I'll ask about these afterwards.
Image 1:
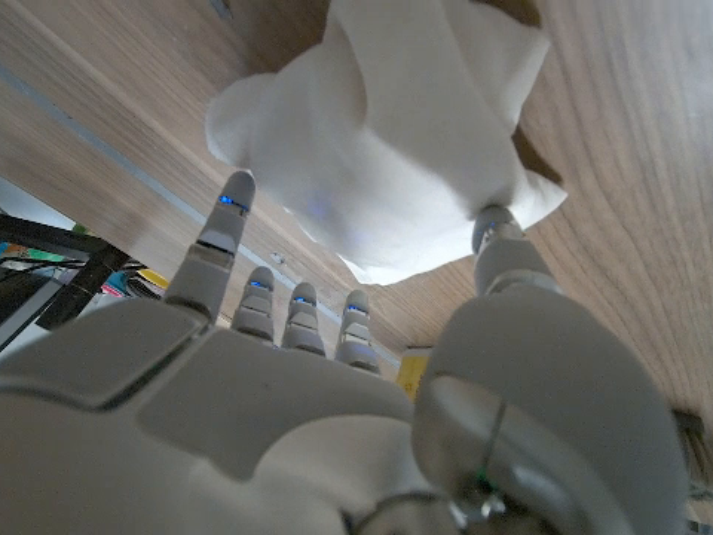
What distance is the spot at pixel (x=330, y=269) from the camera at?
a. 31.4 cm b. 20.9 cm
a.
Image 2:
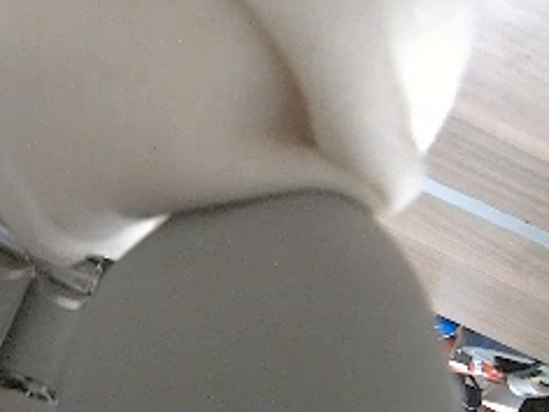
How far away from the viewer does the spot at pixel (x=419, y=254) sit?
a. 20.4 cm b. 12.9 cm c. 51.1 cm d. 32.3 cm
c.
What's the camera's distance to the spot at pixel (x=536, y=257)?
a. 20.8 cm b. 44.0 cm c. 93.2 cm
b.
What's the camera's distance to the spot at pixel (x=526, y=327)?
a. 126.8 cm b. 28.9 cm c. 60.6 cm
c.
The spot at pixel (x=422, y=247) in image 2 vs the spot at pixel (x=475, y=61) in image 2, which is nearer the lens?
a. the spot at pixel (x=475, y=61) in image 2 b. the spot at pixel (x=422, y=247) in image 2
a.
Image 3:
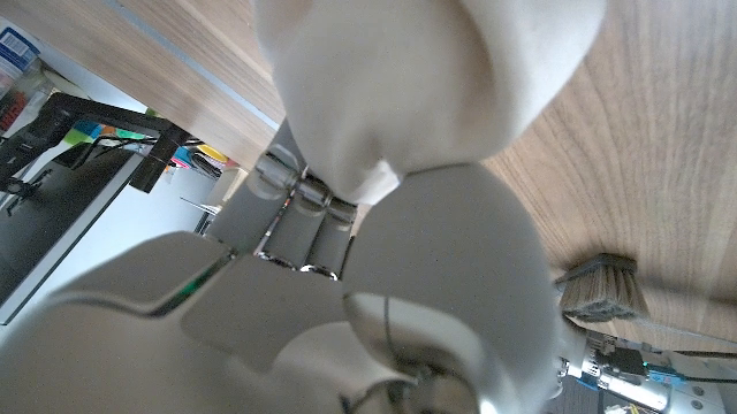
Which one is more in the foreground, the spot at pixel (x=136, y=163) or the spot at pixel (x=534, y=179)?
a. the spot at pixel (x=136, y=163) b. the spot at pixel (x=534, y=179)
b.
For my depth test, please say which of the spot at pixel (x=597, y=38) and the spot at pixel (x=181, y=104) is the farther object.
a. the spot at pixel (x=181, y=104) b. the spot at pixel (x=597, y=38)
a.
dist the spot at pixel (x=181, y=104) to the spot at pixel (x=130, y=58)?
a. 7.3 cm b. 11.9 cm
a.
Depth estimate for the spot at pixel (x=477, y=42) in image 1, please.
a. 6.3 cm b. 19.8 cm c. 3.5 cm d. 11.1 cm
d.
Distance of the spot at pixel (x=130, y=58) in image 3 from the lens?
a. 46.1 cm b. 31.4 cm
b.
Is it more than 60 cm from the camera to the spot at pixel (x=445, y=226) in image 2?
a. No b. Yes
a.
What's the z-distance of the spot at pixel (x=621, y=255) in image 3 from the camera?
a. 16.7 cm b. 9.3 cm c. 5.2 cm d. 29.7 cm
d.
